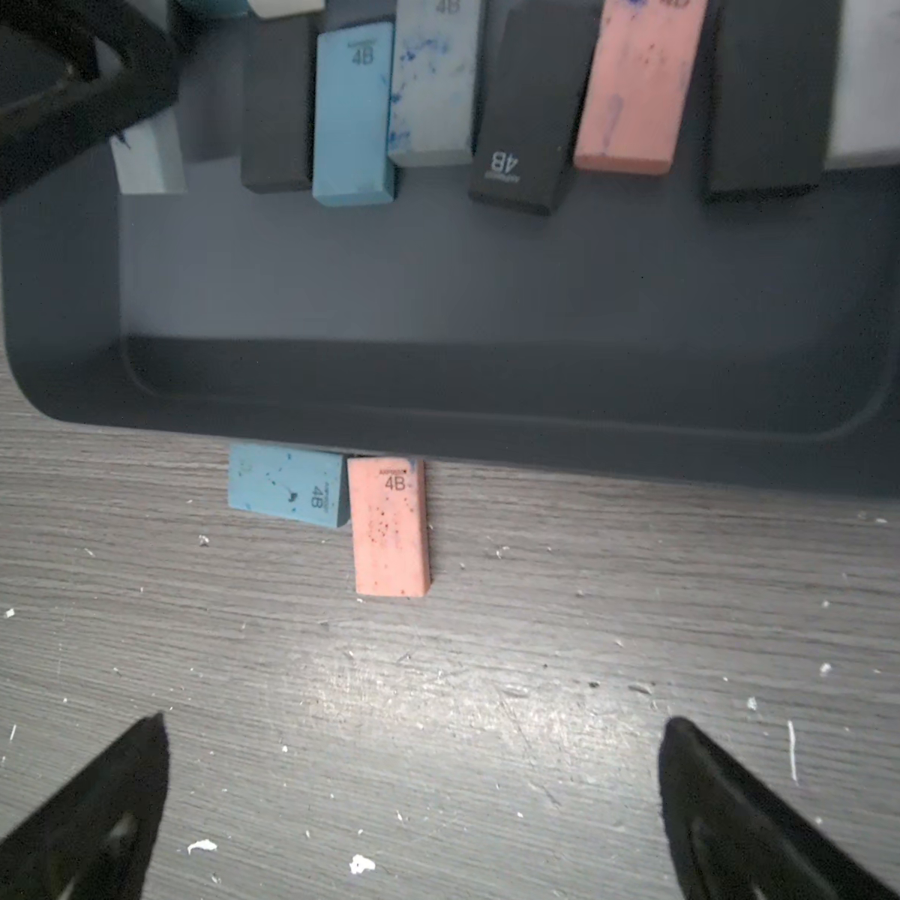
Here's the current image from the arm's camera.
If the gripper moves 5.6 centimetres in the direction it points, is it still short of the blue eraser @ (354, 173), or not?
Yes.
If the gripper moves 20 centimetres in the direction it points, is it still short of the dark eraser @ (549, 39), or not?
No.
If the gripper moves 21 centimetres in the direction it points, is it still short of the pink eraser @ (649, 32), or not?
No.
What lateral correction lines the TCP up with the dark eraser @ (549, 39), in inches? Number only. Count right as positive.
1.3
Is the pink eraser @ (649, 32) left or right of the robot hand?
right
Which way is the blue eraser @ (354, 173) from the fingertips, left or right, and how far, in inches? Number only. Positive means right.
-0.9
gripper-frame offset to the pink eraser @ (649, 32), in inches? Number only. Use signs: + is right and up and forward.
[2.2, 4.7, 3.9]
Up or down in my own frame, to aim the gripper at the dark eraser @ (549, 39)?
up
